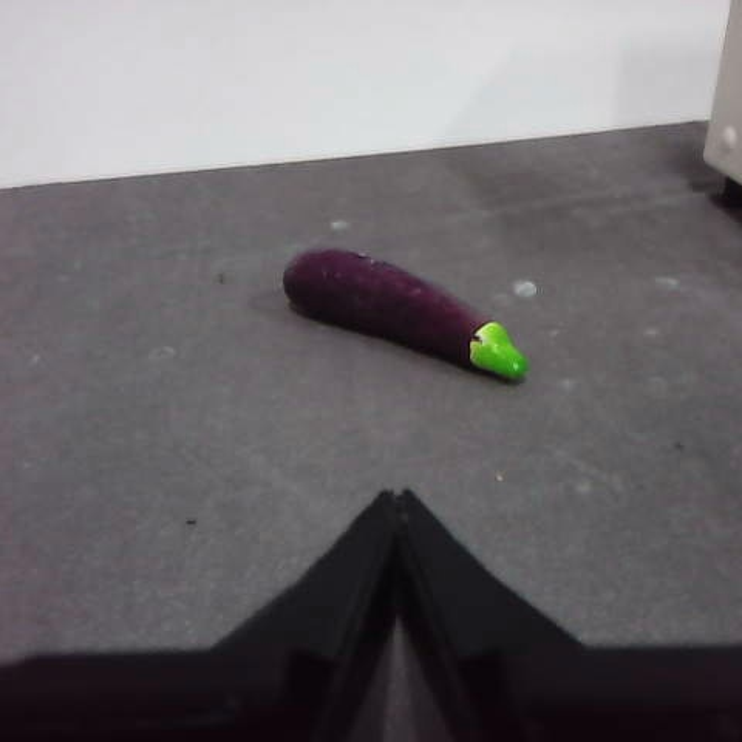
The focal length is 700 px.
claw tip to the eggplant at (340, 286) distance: 29.4 centimeters
